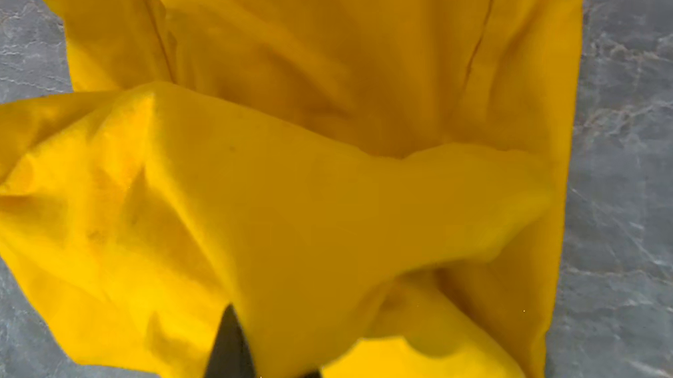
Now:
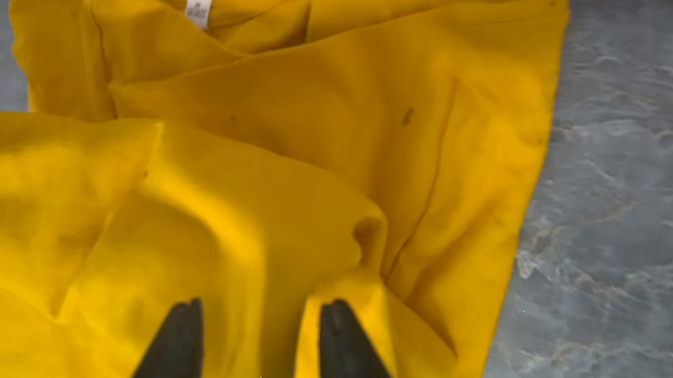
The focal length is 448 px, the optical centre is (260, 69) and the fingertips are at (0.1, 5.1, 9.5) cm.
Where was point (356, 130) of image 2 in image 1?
out of view
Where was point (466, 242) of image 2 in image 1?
[536, 21]
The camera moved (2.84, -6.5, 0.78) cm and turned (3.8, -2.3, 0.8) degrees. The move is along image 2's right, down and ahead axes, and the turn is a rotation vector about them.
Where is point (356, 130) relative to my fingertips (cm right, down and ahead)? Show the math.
Same point in image 1: out of view, so can't triangulate
Depth by eye ≈ 17.8 cm
Right of the camera = (x - centre x) * depth / focal length = (356 - 260) * 17.8 / 448 = 3.8 cm
Down from the camera = (y - centre y) * depth / focal length = (130 - 69) * 17.8 / 448 = 2.4 cm
From the fingertips = (right, down, depth) - fingertips = (3.8, 2.4, 17.8) - (0.1, 5.1, 9.5) = (3.7, -2.7, 8.3) cm
Between the fingers? no
